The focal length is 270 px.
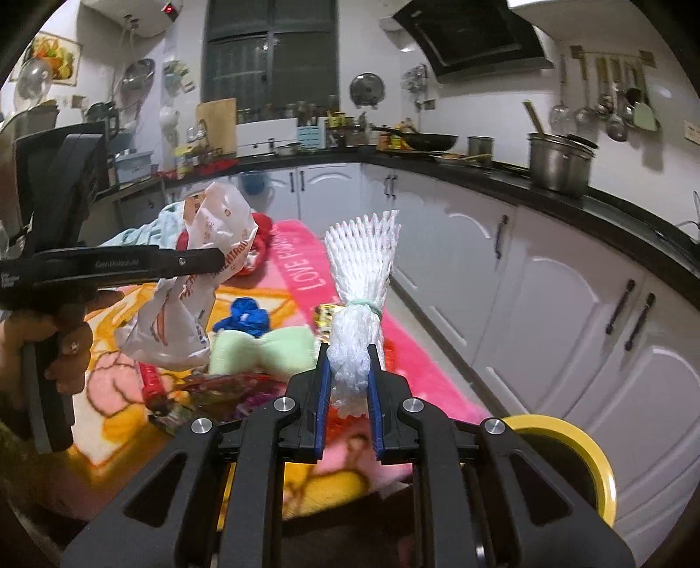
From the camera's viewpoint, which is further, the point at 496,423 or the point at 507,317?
the point at 507,317

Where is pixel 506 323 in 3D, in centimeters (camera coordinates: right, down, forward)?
(46.8, 10.7, 68.7)

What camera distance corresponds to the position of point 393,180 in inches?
49.45

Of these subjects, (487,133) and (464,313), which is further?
(487,133)

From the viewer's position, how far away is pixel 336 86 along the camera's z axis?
5.823 ft

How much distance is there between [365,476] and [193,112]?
2.366 meters

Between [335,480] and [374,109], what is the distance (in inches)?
94.48

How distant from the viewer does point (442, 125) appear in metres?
1.520

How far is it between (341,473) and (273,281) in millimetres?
381

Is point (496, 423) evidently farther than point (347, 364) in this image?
No

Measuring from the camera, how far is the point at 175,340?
0.486 feet

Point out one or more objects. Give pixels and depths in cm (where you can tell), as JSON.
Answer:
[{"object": "steel pot", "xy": [558, 165], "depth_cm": 53.7}, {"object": "yellow-rimmed bin", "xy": [582, 455]}, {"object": "white foam fruit net", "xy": [361, 283]}]

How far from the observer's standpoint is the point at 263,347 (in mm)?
302

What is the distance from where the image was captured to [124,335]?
0.125 metres

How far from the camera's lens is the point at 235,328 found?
354 mm

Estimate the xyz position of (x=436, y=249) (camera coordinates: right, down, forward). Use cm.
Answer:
(35.0, -14.8, 101.7)

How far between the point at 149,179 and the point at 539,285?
1.814 metres

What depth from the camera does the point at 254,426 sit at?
6.6 centimetres
